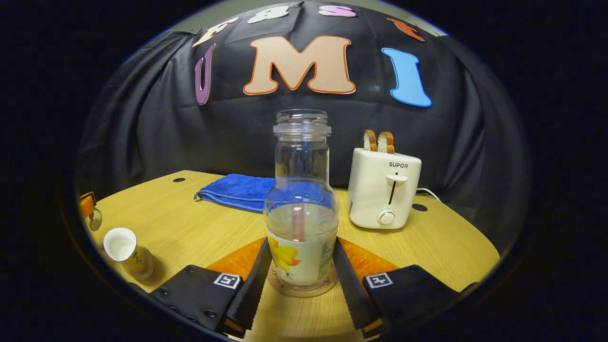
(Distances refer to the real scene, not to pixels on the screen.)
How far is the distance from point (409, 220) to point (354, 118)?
35.3 centimetres

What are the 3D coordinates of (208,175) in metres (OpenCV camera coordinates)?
(-0.404, 0.001, 0.549)

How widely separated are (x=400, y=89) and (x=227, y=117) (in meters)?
0.609

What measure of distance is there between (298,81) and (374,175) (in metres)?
0.392

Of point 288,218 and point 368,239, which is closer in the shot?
point 288,218

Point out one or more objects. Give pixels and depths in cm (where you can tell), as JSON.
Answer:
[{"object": "white toaster", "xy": [384, 192], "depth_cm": 22.6}, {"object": "round coaster", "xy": [301, 290]}, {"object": "teacup", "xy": [127, 251]}, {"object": "lid", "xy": [95, 219]}, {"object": "clear water bottle", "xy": [302, 223]}]

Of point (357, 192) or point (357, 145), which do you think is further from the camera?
point (357, 145)

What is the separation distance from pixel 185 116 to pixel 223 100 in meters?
0.237

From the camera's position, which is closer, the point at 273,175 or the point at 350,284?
the point at 350,284

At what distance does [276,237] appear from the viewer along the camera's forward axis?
9.6 cm

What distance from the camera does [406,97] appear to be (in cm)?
34.3

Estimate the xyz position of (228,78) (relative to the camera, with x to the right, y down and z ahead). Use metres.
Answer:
(-0.285, -0.412, 0.405)

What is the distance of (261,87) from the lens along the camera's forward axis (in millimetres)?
409

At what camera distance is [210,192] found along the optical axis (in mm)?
331

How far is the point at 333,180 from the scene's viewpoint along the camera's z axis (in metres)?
0.490

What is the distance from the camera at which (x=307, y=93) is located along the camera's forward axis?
40.0 centimetres

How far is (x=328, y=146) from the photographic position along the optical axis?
0.450 meters

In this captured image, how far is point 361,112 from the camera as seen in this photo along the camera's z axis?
39.5 centimetres
